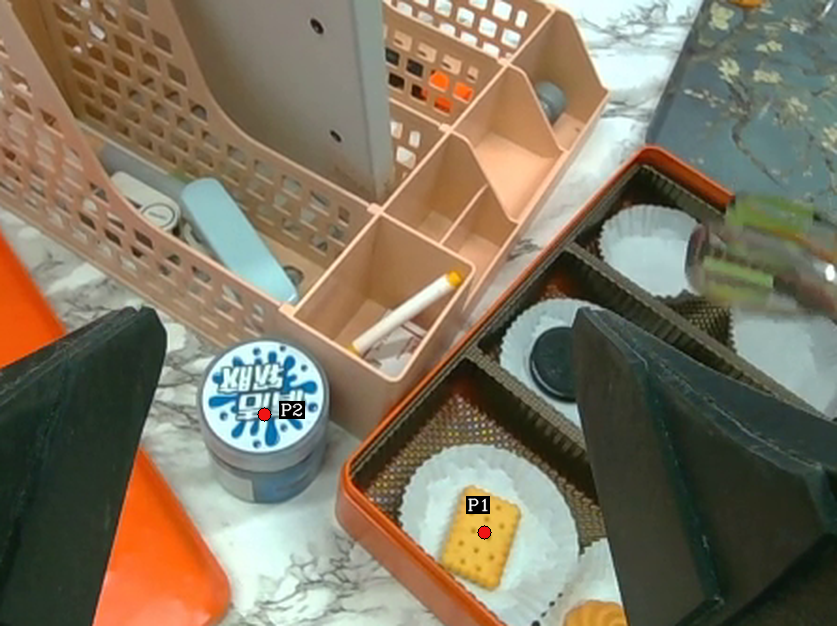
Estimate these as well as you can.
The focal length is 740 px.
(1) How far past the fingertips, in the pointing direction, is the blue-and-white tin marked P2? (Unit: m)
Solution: 0.080 metres.
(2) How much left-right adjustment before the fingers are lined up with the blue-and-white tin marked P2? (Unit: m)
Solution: 0.056 metres to the left.
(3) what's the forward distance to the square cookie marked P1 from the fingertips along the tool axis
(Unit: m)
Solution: 0.046 metres.
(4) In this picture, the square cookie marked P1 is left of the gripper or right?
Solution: Right.
